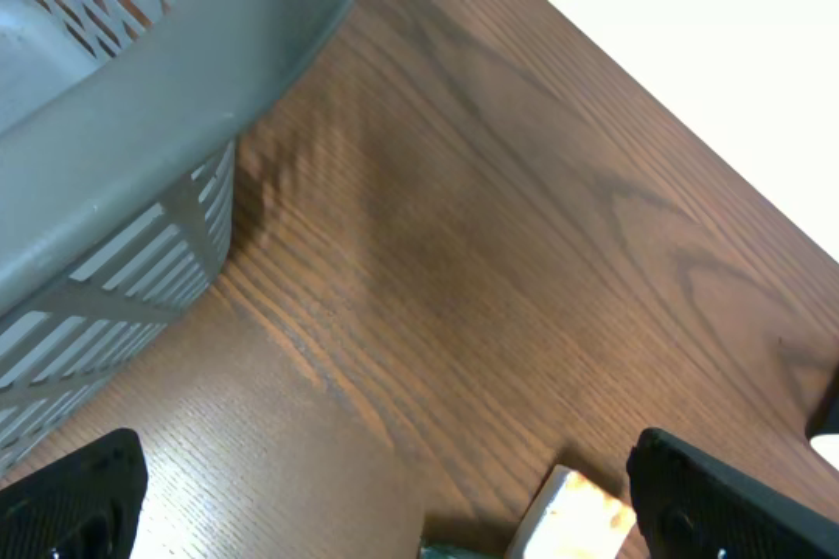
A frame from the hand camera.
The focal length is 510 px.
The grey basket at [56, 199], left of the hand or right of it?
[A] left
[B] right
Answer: [A]
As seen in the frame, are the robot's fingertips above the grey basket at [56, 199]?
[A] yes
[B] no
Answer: [B]
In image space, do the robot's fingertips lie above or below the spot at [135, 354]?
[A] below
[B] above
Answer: [A]
